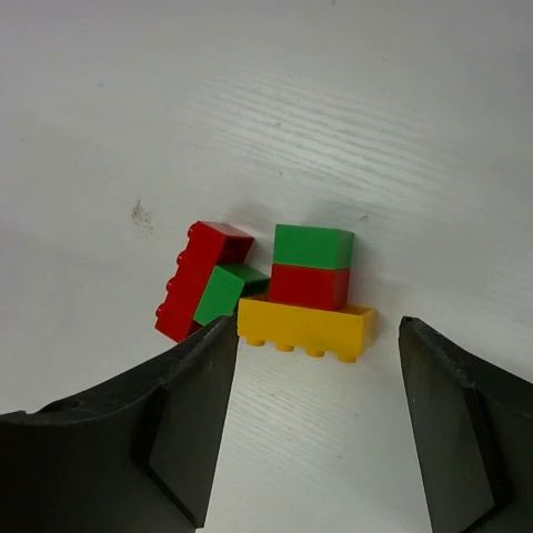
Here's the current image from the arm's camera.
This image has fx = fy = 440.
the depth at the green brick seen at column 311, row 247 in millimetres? 206 millimetres
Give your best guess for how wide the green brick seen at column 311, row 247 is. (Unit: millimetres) 19 millimetres
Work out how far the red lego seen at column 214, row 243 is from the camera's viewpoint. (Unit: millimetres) 220 millimetres
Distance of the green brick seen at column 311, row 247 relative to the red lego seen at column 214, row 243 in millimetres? 51 millimetres
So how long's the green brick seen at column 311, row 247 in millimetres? 38 millimetres
